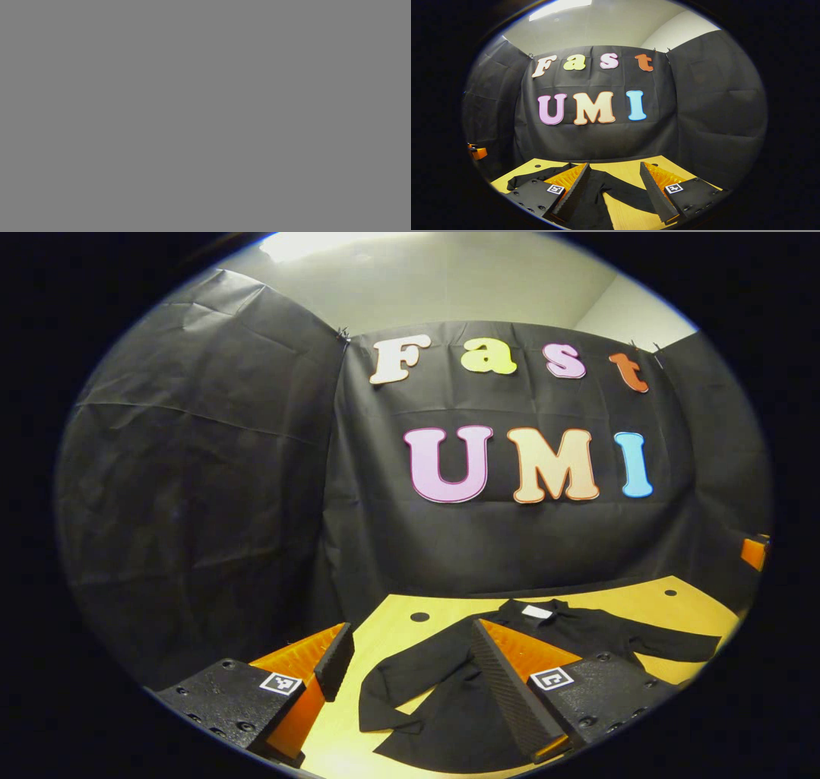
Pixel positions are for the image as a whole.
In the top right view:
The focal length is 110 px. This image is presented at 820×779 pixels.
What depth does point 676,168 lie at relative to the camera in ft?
1.651

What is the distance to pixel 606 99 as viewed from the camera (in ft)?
2.804

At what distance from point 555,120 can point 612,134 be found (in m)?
0.500

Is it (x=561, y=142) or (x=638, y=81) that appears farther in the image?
(x=638, y=81)

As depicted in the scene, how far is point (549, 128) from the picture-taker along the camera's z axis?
0.780 meters

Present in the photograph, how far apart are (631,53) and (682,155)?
1360 mm

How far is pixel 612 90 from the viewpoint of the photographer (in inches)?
34.25

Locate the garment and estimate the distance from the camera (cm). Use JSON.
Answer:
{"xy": [593, 201], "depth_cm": 30.7}

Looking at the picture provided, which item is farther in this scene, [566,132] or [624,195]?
[566,132]

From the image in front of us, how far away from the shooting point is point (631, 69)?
0.897m

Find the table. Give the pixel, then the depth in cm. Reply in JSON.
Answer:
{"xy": [631, 172], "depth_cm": 55.5}

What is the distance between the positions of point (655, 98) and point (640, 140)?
0.464 meters

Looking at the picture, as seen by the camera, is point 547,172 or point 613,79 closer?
point 547,172

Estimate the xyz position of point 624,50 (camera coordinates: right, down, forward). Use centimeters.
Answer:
(12.1, -95.4, 89.5)

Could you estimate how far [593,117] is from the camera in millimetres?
836

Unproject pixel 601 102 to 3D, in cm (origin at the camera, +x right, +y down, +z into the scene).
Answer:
(-9.5, -21.6, 84.9)

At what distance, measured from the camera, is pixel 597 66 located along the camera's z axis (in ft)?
2.833

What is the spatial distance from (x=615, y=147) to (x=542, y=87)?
927 millimetres

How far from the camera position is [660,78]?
0.914 metres
